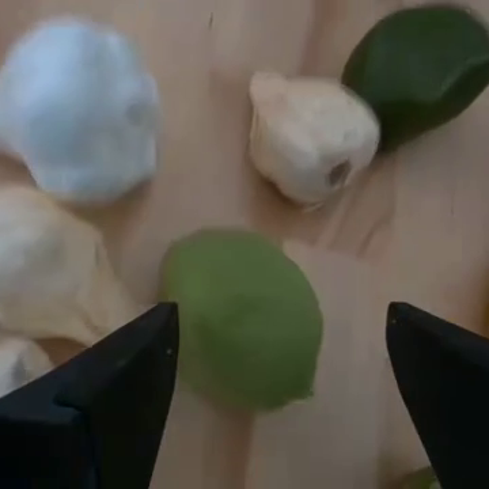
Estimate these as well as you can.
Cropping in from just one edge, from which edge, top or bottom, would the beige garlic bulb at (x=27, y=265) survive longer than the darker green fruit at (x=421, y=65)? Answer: Top
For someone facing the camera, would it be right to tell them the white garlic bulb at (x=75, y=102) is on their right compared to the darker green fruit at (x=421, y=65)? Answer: Yes
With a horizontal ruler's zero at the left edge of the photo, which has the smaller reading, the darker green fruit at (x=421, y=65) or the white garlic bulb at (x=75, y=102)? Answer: The white garlic bulb
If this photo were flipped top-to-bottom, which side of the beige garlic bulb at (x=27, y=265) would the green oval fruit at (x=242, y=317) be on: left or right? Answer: Right
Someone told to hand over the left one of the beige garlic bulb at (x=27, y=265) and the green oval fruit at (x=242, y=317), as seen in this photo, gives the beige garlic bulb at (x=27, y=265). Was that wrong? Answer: No
